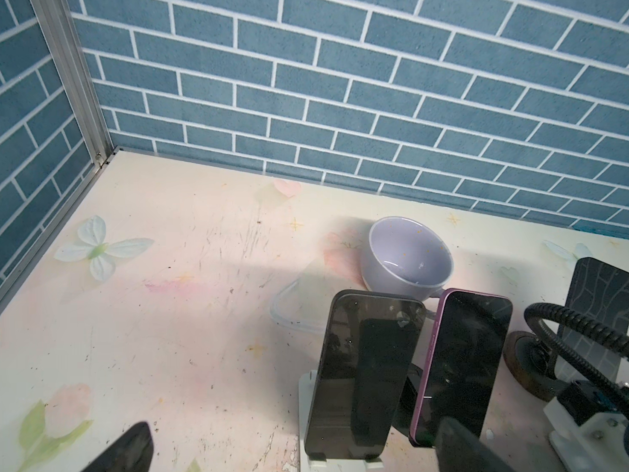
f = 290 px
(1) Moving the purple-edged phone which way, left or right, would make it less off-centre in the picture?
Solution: Left
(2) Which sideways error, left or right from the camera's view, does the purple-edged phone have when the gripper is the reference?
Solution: Right
